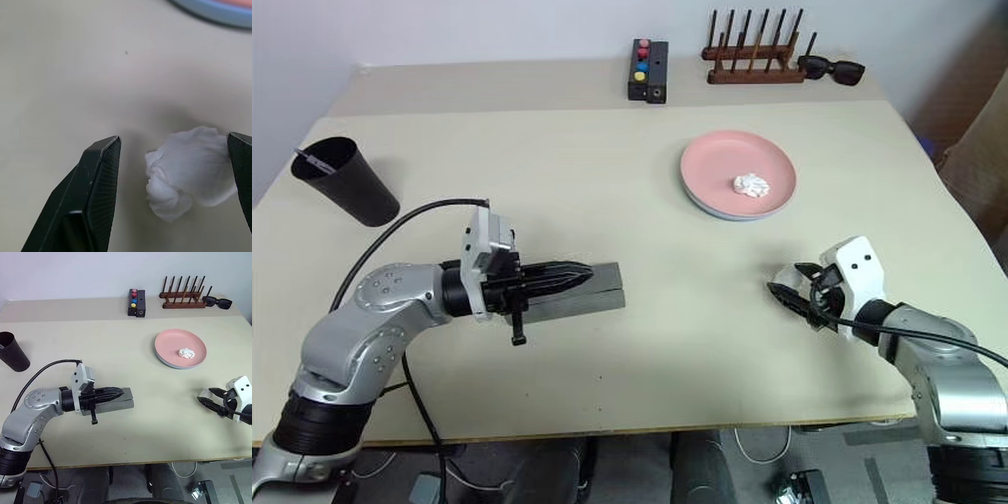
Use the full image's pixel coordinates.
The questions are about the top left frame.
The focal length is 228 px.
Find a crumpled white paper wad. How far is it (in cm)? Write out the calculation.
Pixel: (193, 169)
Endpoints: (177, 133), (196, 202)
Apparent span = sqrt((196 - 177)^2 + (202 - 133)^2) = 72 px
True span: about 3.2 cm
Distance = focal length * true span / apparent span = 228 * 3.2 / 72 = 10.1 cm
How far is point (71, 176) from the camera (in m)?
0.066
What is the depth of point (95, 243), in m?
0.062
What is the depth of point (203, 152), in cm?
9.9
